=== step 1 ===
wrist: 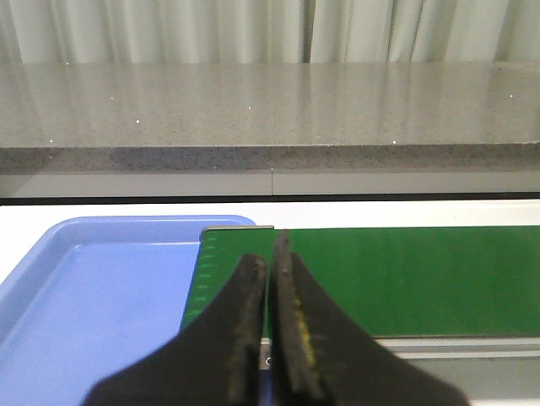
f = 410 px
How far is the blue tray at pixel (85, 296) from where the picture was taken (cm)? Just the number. 45.6
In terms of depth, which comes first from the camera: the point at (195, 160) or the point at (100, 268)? point at (100, 268)
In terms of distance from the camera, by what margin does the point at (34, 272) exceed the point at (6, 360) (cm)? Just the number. 8.5
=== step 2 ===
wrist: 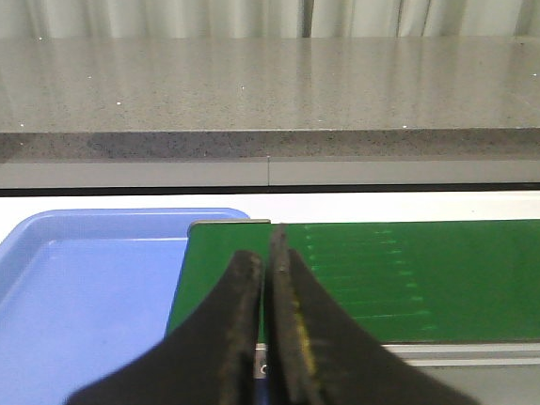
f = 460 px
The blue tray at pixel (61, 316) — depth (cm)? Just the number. 44.0
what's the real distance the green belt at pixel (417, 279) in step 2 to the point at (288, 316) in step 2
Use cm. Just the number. 32.1
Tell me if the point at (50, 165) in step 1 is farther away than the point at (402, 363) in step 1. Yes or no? yes
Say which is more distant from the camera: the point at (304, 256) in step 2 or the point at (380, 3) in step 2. point at (380, 3) in step 2
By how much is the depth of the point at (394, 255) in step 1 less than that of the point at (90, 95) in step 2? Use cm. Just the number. 32.3
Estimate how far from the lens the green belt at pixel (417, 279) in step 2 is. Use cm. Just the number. 38.0
